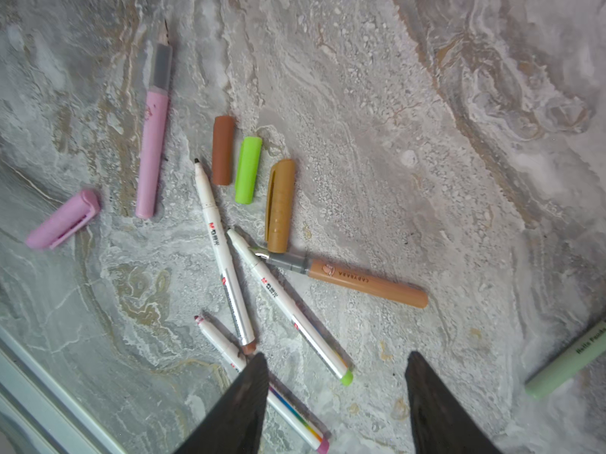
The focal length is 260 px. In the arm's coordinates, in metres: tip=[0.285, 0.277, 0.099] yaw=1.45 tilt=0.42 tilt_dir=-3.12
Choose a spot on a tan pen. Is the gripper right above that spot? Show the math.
Tan pen: pixel (363, 283)
Going straight down, the gripper lands at: (342, 293)
Error right in the picture ≈ 0.014 m
Error up in the picture ≈ 0.010 m
Picture right, in the arm's axes = (cos(yaw), sin(yaw)) = (cos(1.45), sin(1.45)) = (0.121, 0.993)
Picture up, in the arm's axes = (-sin(yaw), cos(yaw)) = (-0.993, 0.121)
Move = error right × picture right + error up × picture up = 0.014 × (0.121, 0.993) + 0.010 × (-0.993, 0.121) = (-0.008, 0.015) m
Target = tip + move = (0.285, 0.277) + (-0.008, 0.015) = (0.277, 0.292) m
Length of the move = √((-0.008)² + 0.015²) = 0.017 m
Lined up (within 0.02 m)? 0.017 < 0.02, so yes
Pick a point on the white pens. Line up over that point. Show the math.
White pens: pixel (225, 255)
Going straight down, the gripper lands at: (342, 293)
Error right in the picture ≈ -0.081 m
Error up in the picture ≈ 0.024 m
Picture right, in the arm's axes = (cos(yaw), sin(yaw)) = (cos(1.45), sin(1.45)) = (0.121, 0.993)
Picture up, in the arm's axes = (-sin(yaw), cos(yaw)) = (-0.993, 0.121)
Move = error right × picture right + error up × picture up = -0.081 × (0.121, 0.993) + 0.024 × (-0.993, 0.121) = (-0.034, -0.078) m
Target = tip + move = (0.285, 0.277) + (-0.034, -0.078) = (0.251, 0.199) m
Length of the move = √((-0.034)² + (-0.078)²) = 0.085 m
Lined up to begin with (within 0.02 m)? 0.085 ≥ 0.02, so no
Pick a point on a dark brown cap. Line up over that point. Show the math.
Dark brown cap: pixel (222, 151)
Going straight down, the gripper lands at: (342, 293)
Error right in the picture ≈ -0.080 m
Error up in the picture ≈ 0.091 m
Picture right, in the arm's axes = (cos(yaw), sin(yaw)) = (cos(1.45), sin(1.45)) = (0.121, 0.993)
Picture up, in the arm's axes = (-sin(yaw), cos(yaw)) = (-0.993, 0.121)
Move = error right × picture right + error up × picture up = -0.080 × (0.121, 0.993) + 0.091 × (-0.993, 0.121) = (-0.100, -0.068) m
Target = tip + move = (0.285, 0.277) + (-0.100, -0.068) = (0.185, 0.209) m
Length of the move = √((-0.100)² + (-0.068)²) = 0.121 m
Lined up to begin with (within 0.02 m)? 0.121 ≥ 0.02, so no
